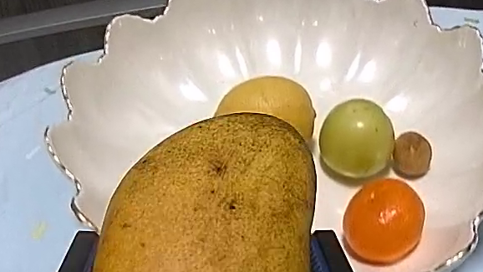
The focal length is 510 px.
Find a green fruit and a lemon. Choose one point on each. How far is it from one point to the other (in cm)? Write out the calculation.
Green fruit: at (356, 141), depth ≈ 29.8 cm
Lemon: at (277, 96), depth ≈ 31.0 cm
Offset in the image plane ≈ 5.4 cm
Depth offset = 31.0 − 29.8 = 1.2 cm
Distance = √(offset in the image plane² + depth offset²) = √(5.4² + 1.2²) = 5.5 cm
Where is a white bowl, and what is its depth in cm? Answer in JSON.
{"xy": [160, 74], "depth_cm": 38.4}
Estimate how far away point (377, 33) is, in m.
0.377
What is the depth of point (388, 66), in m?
0.372
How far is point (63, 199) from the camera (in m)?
0.337
